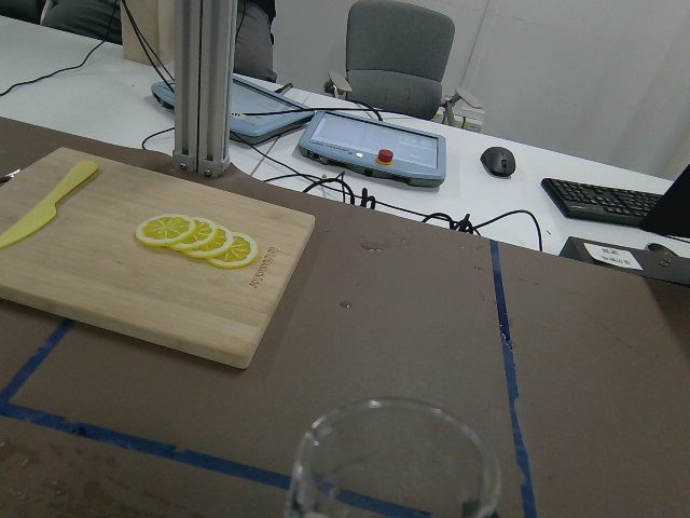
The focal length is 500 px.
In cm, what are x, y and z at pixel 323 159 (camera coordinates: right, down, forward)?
(-4.3, -19.1, 97.2)

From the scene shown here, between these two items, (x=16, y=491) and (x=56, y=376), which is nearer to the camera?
(x=16, y=491)

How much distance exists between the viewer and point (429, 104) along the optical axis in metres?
2.033

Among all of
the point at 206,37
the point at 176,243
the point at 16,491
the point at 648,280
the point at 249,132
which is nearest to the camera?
the point at 16,491

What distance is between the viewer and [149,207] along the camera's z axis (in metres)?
0.551

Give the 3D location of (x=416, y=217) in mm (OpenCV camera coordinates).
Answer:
(125, -71, 883)

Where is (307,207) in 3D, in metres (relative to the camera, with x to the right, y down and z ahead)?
(-0.050, -0.064, 0.644)

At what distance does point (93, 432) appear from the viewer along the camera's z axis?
1.158 feet

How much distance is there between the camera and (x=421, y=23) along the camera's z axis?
75.56 inches

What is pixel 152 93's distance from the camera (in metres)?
1.061

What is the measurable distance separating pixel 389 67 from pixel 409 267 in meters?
1.615

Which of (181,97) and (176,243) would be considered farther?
(181,97)

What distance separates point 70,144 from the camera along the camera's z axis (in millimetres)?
655

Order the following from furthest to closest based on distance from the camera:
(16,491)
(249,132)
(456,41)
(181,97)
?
(456,41) → (249,132) → (181,97) → (16,491)

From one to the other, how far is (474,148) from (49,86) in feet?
3.091

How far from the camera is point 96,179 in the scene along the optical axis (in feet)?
1.875

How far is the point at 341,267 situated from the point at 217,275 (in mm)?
143

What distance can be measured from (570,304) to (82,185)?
1.895ft

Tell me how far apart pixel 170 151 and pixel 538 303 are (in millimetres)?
681

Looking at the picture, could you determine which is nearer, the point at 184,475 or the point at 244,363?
the point at 184,475

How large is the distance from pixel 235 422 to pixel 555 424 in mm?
277

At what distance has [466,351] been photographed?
1.618ft

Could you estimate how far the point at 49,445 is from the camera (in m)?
0.339
